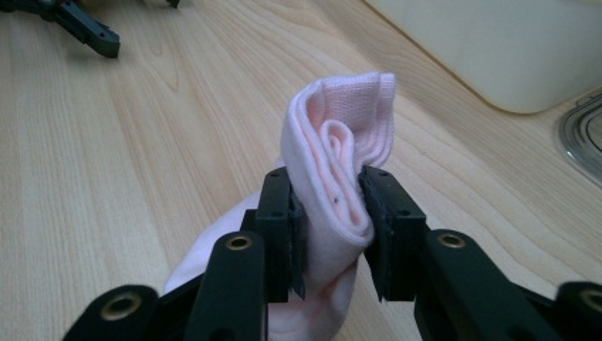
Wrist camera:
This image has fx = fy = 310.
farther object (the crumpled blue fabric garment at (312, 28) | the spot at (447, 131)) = not in frame
